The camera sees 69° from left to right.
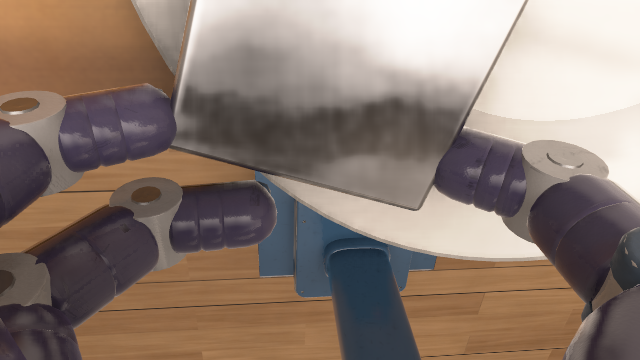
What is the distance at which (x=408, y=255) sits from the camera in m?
1.270

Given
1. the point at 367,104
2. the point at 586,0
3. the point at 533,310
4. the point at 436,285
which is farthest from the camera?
the point at 533,310

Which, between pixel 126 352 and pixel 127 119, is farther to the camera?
pixel 126 352

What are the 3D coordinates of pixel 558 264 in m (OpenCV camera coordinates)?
(0.048, 0.017, 0.094)

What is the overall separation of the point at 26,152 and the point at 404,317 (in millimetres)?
1015

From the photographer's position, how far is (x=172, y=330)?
5.745 feet

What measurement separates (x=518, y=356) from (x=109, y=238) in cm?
231.5

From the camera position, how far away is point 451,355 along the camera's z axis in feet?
6.620

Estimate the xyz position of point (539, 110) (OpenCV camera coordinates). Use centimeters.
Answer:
(7.2, -2.3, 15.3)

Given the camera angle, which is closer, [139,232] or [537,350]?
[139,232]

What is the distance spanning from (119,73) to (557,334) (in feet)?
7.444

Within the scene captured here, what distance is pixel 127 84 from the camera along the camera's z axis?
140 mm

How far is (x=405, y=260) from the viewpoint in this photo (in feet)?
4.197

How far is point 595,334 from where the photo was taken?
0.068m

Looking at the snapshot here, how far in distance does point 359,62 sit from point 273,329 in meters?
1.819

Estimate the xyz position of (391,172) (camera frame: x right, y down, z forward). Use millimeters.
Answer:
(17, -2, 113)

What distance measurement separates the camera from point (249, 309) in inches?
68.03

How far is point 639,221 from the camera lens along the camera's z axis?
0.085m

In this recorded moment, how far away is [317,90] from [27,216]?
61.97 inches

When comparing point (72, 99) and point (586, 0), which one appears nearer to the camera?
point (72, 99)

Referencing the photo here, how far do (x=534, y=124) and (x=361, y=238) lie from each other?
1074 mm

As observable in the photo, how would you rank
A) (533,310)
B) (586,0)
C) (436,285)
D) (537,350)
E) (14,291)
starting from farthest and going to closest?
1. (537,350)
2. (533,310)
3. (436,285)
4. (586,0)
5. (14,291)

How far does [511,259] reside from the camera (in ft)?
0.567
